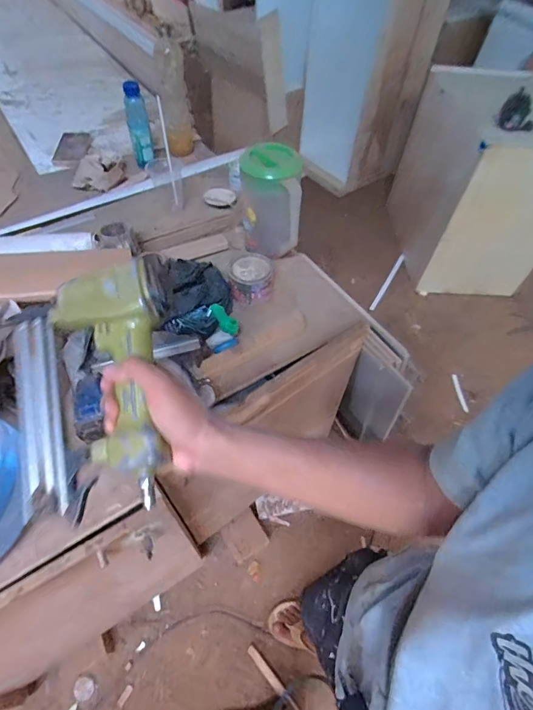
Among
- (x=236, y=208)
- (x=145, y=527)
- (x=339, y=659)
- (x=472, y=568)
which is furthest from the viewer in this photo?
(x=236, y=208)

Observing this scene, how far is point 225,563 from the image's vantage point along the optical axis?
1.316m

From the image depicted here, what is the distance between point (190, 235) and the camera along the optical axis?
3.403ft

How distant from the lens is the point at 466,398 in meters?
1.849

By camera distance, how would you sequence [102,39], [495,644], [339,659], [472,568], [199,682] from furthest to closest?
1. [102,39]
2. [199,682]
3. [339,659]
4. [472,568]
5. [495,644]

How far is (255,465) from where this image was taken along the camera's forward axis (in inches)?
13.72

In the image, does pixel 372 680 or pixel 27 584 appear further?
pixel 27 584

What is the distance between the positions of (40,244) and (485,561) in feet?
3.016

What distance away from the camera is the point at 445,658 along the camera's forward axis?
10.58 inches

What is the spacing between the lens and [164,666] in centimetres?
119.9

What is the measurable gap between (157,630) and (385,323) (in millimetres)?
1963

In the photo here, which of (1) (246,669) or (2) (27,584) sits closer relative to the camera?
(2) (27,584)

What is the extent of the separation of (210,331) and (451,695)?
0.650 m

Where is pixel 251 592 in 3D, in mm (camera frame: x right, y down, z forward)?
(-52, 804, 1300)

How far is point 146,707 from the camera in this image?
1147mm

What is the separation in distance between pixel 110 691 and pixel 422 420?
169.6 centimetres

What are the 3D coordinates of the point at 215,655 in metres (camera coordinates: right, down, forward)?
(-0.162, 0.963, 1.230)

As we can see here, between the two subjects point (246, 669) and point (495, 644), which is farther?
point (246, 669)

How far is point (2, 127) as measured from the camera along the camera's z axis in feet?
4.471

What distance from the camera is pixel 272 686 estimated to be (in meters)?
1.187

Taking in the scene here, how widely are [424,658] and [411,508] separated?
0.116 meters

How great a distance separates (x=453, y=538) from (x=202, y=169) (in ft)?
3.618

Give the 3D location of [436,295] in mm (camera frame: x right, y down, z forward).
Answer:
(1048, -364, 2364)
